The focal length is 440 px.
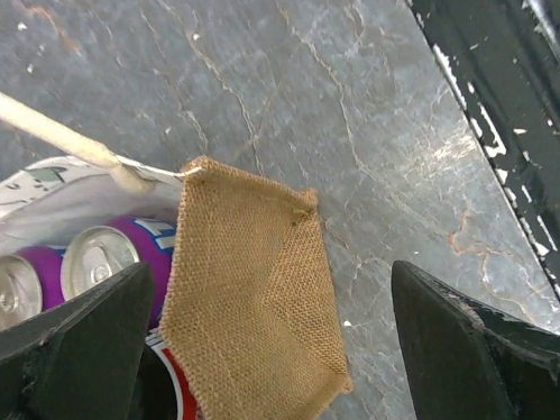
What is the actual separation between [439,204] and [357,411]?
0.147 meters

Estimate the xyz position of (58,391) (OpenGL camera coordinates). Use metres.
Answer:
(-0.043, -0.036, -0.085)

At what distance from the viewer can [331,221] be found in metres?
0.306

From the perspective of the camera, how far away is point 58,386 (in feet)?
0.277

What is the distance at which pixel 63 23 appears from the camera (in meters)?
0.412

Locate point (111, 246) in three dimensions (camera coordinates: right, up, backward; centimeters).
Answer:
(-8.9, -1.9, -23.1)

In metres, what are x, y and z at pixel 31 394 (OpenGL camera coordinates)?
(-0.043, -0.032, -0.075)

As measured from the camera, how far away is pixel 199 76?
35.4 cm

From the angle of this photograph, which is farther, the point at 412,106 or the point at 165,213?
the point at 412,106

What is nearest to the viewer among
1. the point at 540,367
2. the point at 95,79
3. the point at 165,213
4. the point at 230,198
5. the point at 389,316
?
the point at 540,367

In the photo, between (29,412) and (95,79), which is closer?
(29,412)

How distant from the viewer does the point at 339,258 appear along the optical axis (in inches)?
11.90

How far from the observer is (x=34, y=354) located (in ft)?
0.254

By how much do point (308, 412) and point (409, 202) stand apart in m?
0.147

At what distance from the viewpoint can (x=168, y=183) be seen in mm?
199

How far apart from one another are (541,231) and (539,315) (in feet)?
0.162

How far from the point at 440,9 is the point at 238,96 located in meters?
0.154

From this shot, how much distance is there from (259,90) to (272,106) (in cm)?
1.7

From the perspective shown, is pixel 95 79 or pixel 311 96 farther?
pixel 95 79

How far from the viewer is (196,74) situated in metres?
0.354

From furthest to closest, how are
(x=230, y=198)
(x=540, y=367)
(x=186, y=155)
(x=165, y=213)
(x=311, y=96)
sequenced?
(x=186, y=155), (x=311, y=96), (x=165, y=213), (x=230, y=198), (x=540, y=367)

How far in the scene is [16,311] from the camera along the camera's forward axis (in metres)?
0.252

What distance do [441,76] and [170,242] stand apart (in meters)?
0.202
